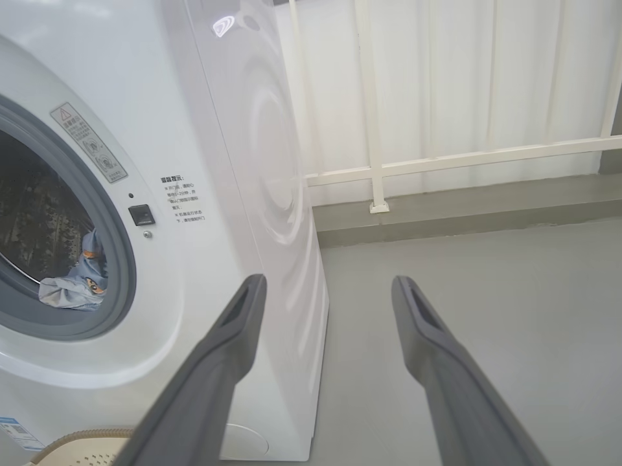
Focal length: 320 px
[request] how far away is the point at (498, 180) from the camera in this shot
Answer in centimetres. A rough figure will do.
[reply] The point at (498, 180) sits about 127 centimetres away.
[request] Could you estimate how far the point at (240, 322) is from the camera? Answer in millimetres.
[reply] I'd estimate 81 millimetres.
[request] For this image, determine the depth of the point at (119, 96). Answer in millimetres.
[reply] I'd say 270 millimetres.
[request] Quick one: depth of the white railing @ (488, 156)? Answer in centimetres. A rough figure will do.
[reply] About 116 centimetres.
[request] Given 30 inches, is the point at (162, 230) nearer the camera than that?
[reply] Yep.
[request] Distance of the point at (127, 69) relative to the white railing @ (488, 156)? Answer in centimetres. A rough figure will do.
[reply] That's roughly 121 centimetres.
